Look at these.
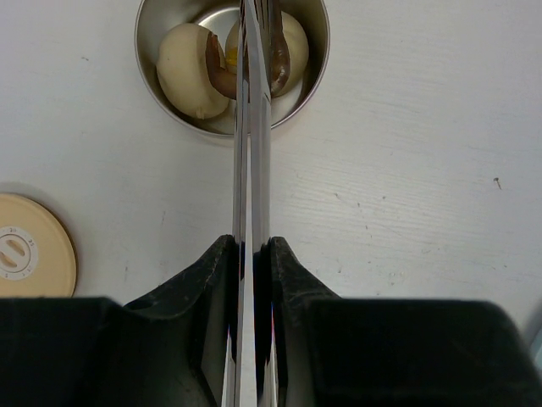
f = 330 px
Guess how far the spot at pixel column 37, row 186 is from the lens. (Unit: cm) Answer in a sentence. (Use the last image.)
Measured from the camera, the spot at pixel column 37, row 186 is 26.6 cm away.
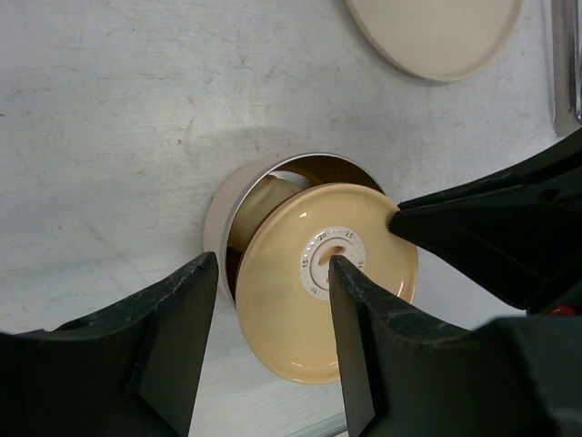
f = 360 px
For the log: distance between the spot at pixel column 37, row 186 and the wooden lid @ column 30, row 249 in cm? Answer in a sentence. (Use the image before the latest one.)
Measured point to point, the spot at pixel column 37, row 186 and the wooden lid @ column 30, row 249 are 5.1 cm apart.
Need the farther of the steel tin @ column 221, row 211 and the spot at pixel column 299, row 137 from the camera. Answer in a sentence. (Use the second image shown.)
Of the pair the steel tin @ column 221, row 211 and the spot at pixel column 299, row 137, the one farther out is the spot at pixel column 299, row 137.
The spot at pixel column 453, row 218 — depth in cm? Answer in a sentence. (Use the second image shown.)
The spot at pixel column 453, row 218 has a depth from the camera of 18.4 cm.
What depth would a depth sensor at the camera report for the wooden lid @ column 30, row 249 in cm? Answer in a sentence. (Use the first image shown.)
From where the picture was taken, the wooden lid @ column 30, row 249 is about 25.7 cm away.
